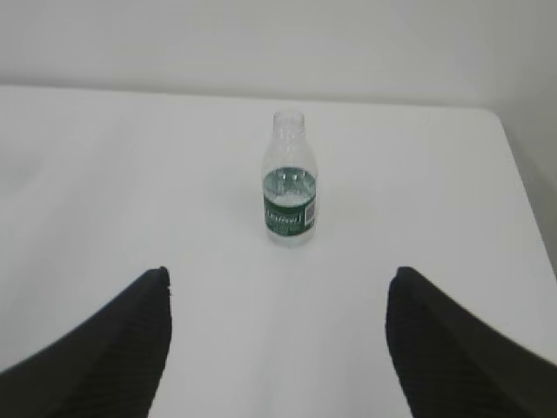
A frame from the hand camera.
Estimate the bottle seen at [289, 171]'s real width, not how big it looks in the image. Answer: 0.056 metres
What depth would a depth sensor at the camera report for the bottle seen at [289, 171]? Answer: 0.417 metres
